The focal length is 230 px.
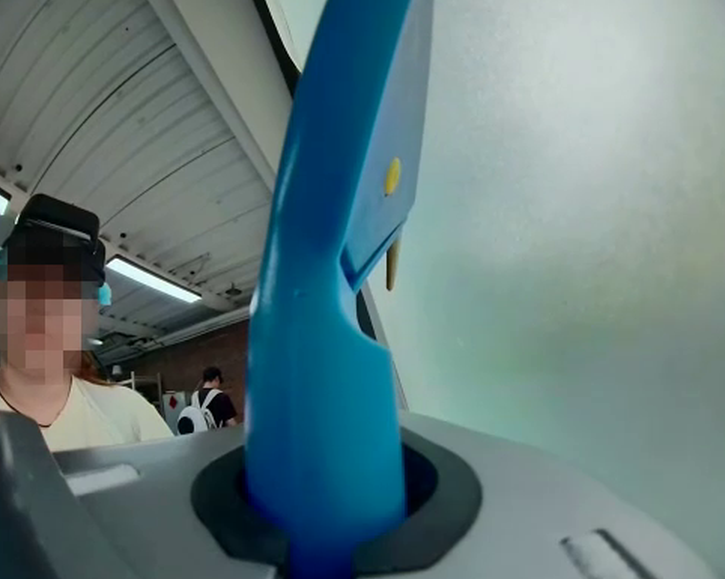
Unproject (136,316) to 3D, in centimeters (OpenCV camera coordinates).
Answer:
(-373.1, 44.5, 274.7)

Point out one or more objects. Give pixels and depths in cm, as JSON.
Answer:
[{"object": "handle", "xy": [327, 292], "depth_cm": 6.3}]

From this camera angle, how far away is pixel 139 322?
292.8 centimetres

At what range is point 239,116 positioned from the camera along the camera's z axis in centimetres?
99.1

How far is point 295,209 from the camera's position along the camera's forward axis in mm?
64

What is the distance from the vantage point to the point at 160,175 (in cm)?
122.9

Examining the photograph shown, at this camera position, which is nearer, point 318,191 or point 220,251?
point 318,191

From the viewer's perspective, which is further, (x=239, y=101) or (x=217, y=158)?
(x=217, y=158)

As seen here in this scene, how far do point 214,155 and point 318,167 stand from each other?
6.213 ft

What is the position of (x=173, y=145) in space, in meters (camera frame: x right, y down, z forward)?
(-1.267, -1.000, 1.103)

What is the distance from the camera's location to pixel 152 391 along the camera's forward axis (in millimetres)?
2905

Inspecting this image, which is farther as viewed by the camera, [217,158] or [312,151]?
[217,158]

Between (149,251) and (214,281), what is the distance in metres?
1.048

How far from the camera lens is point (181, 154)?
3.900ft

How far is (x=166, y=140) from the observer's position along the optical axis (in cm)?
104.3

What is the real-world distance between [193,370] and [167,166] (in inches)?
130.54

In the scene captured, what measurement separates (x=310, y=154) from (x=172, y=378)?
4.759m

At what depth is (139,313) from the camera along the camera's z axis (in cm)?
269.5
